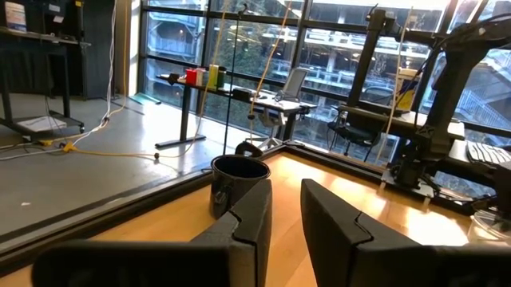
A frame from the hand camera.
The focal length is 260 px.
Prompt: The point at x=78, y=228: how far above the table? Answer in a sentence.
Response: Its height is 0.015 m.

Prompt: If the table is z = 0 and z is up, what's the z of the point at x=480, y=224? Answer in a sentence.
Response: It's 0.049 m up.

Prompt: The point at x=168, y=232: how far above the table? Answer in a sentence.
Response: It's 0.000 m up.

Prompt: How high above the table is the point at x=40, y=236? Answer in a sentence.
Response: Its height is 0.019 m.

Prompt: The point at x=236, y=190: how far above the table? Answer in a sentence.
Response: Its height is 0.067 m.

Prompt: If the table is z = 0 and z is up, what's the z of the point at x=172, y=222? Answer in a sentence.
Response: It's 0.000 m up.

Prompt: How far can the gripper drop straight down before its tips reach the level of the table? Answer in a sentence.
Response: The tips are 0.214 m up.

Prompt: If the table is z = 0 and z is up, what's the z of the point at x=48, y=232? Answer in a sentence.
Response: It's 0.020 m up.

